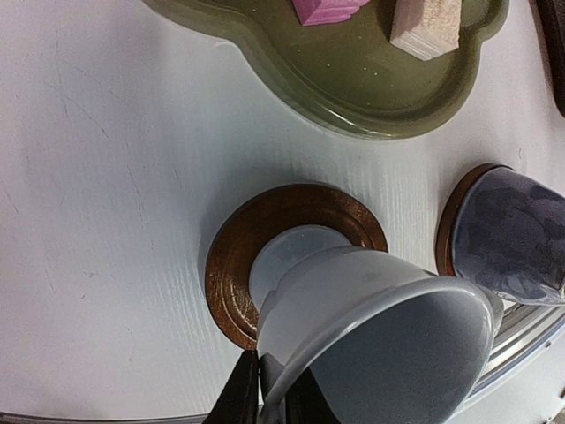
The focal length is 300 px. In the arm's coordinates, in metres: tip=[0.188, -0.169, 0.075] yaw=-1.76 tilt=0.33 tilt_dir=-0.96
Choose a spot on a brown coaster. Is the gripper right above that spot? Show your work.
Brown coaster: at (285, 208)
Where the gripper would land: (244, 281)
Offset right in the image ≈ 0.022 m
Offset up in the image ≈ 0.039 m
Image right, in the arm's axes = (cos(yaw), sin(yaw)) = (cos(-1.76), sin(-1.76)) = (-0.188, -0.982)
Image up, in the arm's axes = (-sin(yaw), cos(yaw)) = (0.982, -0.188)
Move = offset right × image right + offset up × image up = 0.022 × (-0.188, -0.982) + 0.039 × (0.982, -0.188) = (0.034, -0.029) m
Goal = tip + move = (0.188, -0.169) + (0.034, -0.029) = (0.222, -0.198) m
Length of the move = √(0.034² + (-0.029)²) = 0.045 m
Lined up (within 0.02 m)? 0.045 ≥ 0.02, so no
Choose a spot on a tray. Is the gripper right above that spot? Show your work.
Tray: at (340, 74)
Where the gripper would land: (244, 281)
Offset right in the image ≈ 0.053 m
Offset up in the image ≈ 0.110 m
Image right, in the arm's axes = (cos(yaw), sin(yaw)) = (cos(-1.76), sin(-1.76)) = (-0.188, -0.982)
Image up, in the arm's axes = (-sin(yaw), cos(yaw)) = (0.982, -0.188)
Move = offset right × image right + offset up × image up = 0.053 × (-0.188, -0.982) + 0.110 × (0.982, -0.188) = (0.098, -0.073) m
Goal = tip + move = (0.188, -0.169) + (0.098, -0.073) = (0.286, -0.242) m
Length of the move = √(0.098² + (-0.073)²) = 0.122 m
Lined up (within 0.02 m)? 0.122 ≥ 0.02, so no
